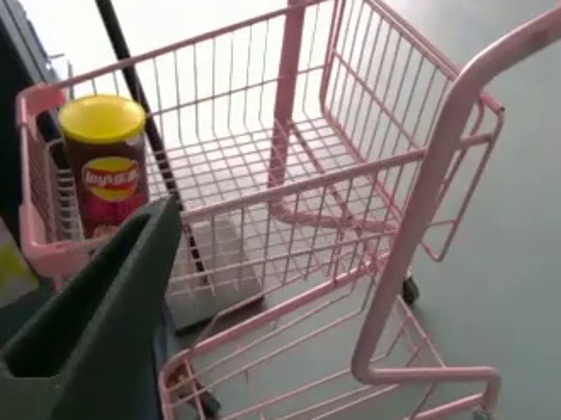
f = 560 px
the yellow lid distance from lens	479 millimetres
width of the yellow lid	67 millimetres
